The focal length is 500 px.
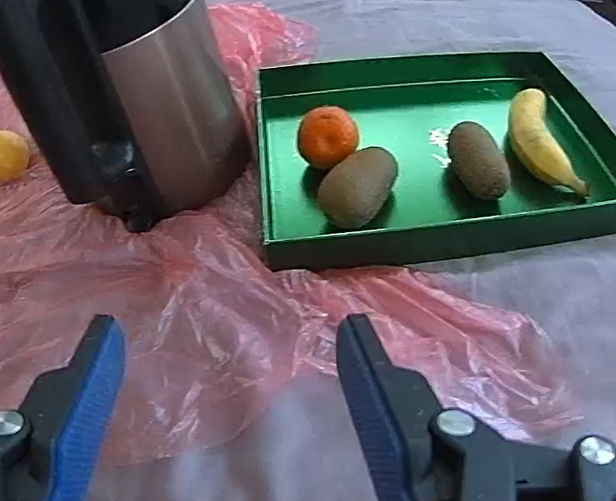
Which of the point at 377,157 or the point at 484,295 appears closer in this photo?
the point at 484,295

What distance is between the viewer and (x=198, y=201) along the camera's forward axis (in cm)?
37.7

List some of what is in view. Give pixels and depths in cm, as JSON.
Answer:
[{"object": "mandarin", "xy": [327, 137], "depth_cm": 36.3}, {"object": "green tray", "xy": [449, 241], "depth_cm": 31.6}, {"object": "banana", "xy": [543, 141], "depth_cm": 35.5}]

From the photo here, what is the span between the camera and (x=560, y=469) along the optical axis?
0.07 m

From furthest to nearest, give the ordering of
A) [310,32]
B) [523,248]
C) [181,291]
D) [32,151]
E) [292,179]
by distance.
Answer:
[310,32]
[32,151]
[292,179]
[523,248]
[181,291]

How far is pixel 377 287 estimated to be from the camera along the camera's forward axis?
29.5 cm

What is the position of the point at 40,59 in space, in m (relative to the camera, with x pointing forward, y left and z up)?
(0.203, 0.126, 0.090)

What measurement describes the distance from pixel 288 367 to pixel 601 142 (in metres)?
0.33

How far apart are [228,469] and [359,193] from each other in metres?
0.19

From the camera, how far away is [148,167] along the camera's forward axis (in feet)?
1.10

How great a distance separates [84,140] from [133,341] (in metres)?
0.12

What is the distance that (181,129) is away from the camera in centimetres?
33.1

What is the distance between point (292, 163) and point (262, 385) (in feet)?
0.65

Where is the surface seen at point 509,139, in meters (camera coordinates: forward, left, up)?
(0.405, -0.177, 0.091)

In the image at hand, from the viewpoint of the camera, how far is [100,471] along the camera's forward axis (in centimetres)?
23.6

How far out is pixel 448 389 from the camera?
0.811 feet

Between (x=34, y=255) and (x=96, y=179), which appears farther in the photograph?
(x=34, y=255)

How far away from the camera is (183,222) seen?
0.33 meters
